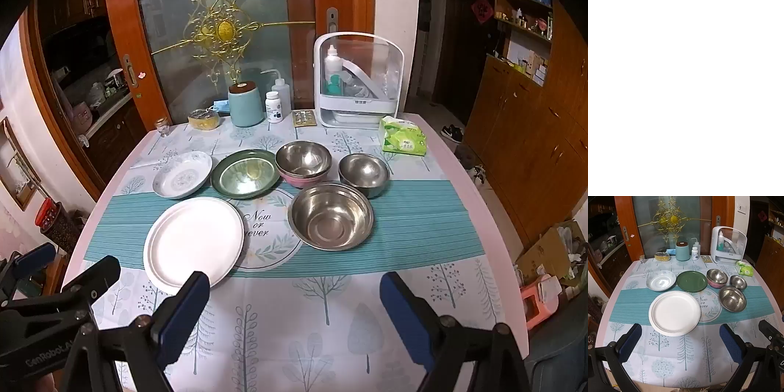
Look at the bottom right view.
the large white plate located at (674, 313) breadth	232 millimetres
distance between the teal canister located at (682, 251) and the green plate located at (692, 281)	266 millimetres
